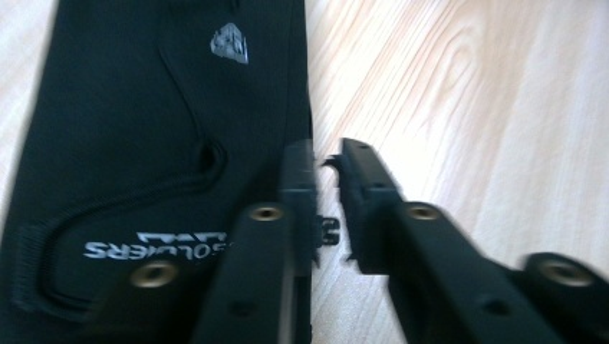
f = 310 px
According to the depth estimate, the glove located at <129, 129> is 11.4 cm from the camera.
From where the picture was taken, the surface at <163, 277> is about 5.9 cm away.
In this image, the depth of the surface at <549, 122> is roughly 16.5 cm.
